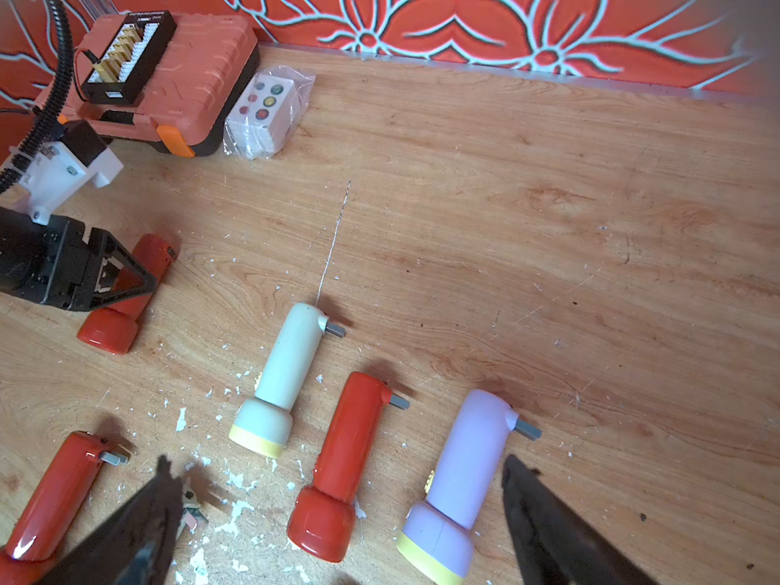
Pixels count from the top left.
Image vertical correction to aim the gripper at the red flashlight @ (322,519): down
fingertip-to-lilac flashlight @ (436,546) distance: 0.171 m
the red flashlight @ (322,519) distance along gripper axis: 0.084 m
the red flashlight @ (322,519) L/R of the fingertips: left
